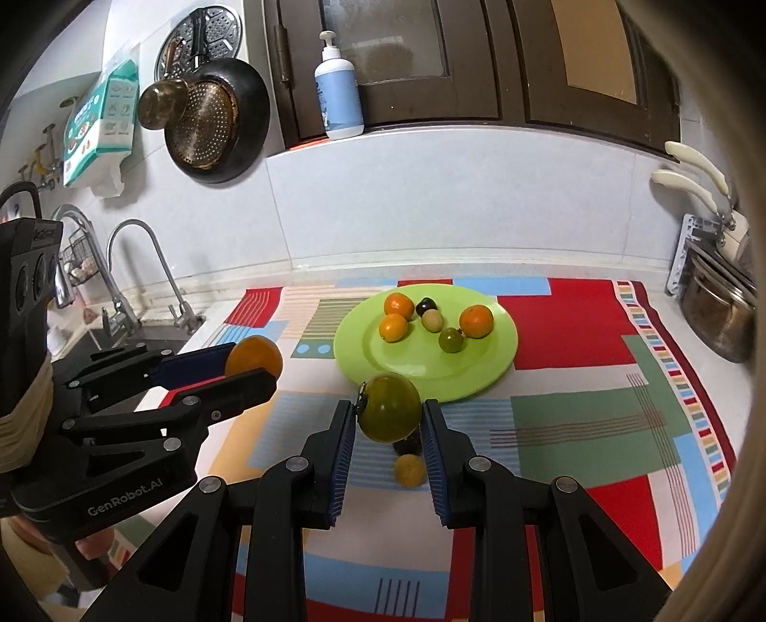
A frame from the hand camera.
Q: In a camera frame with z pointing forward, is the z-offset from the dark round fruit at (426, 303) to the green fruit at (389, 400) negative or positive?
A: negative
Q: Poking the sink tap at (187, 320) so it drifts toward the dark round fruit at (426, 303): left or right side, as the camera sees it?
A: left
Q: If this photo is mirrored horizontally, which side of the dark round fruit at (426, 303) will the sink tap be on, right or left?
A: right
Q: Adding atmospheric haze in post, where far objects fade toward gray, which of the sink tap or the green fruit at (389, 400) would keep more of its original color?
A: the green fruit
